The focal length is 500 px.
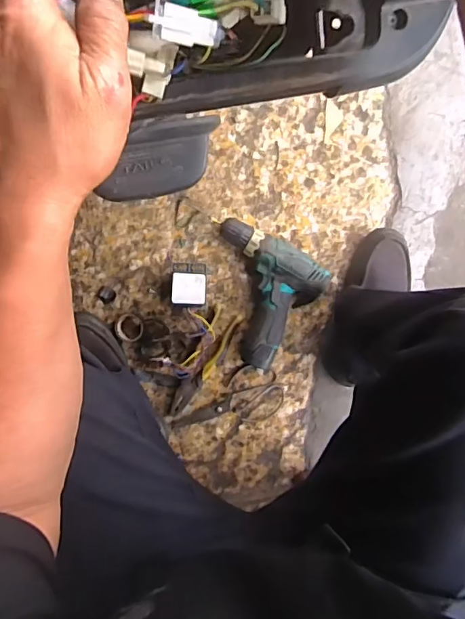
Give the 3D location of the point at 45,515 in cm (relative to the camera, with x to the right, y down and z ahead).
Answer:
(-12.3, 13.5, 32.6)

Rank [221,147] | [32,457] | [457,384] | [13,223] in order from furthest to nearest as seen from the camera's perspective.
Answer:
[221,147] → [457,384] → [32,457] → [13,223]

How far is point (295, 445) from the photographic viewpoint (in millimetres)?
835

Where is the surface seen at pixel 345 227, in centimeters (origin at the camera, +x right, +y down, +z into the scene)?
(18.6, -13.5, 81.6)

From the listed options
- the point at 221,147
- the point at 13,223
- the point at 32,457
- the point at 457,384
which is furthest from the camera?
the point at 221,147

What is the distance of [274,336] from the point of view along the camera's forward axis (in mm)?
764

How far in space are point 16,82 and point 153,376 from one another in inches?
24.25

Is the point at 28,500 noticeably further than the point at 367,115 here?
No

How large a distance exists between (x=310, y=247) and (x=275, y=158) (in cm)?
15.2

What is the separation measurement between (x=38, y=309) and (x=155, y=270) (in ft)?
1.715

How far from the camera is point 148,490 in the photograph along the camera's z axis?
16.87 inches

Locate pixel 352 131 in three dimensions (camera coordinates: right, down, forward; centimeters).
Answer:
(19.4, -28.9, 80.2)

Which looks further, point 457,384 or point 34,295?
point 457,384

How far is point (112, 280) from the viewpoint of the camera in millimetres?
786

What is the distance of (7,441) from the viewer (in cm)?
28.5

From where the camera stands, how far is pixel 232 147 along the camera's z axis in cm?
78.7

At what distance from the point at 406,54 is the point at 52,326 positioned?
28.5 cm

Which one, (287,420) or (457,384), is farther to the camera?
(287,420)

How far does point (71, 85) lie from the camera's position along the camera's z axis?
0.735 ft

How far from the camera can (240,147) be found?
788mm

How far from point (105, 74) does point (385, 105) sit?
68.6 centimetres

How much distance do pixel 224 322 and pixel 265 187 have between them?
22.7 centimetres

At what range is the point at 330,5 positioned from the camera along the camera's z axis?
1.039 ft
